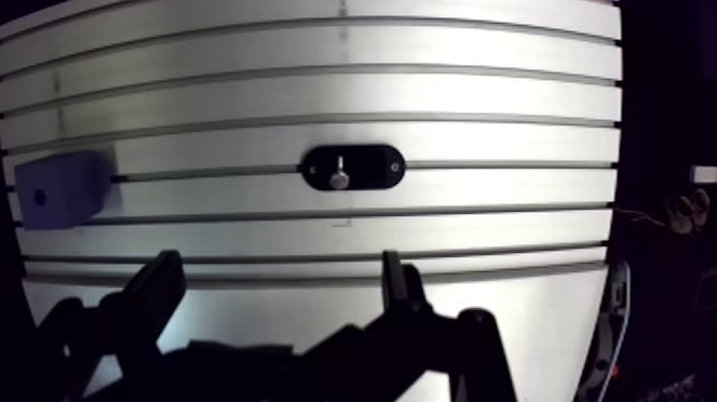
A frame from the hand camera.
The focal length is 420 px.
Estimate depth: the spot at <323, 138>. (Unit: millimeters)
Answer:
Approximately 418 mm.
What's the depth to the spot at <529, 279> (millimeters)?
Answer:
The camera is 453 mm from the spot at <529, 279>.
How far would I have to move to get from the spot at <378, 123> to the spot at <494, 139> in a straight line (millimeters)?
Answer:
About 125 mm, straight-line.
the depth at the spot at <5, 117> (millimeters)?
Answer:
About 396 mm from the camera.
